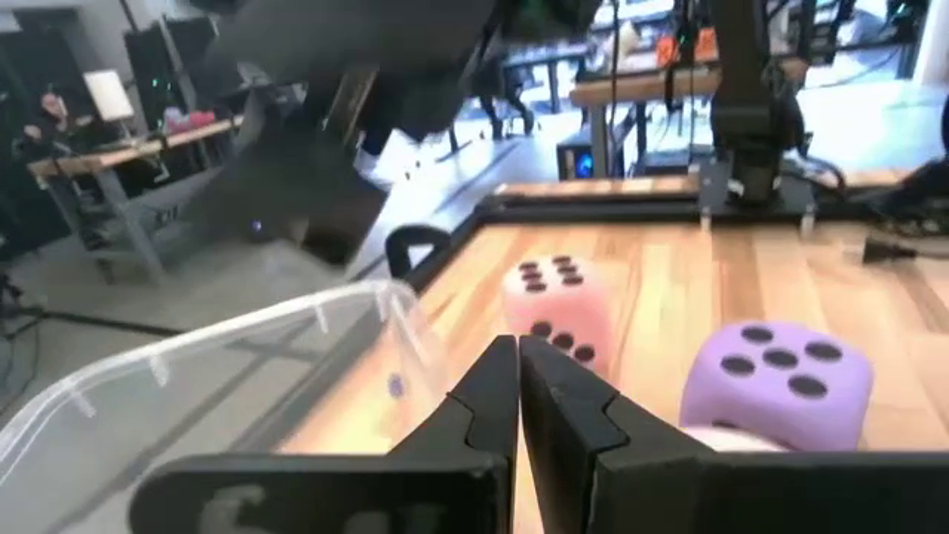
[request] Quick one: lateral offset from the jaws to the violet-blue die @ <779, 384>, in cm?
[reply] 15 centimetres to the right.
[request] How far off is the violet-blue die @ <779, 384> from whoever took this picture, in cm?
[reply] 25 centimetres.
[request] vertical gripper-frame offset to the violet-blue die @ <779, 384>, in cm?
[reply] 8 centimetres down.
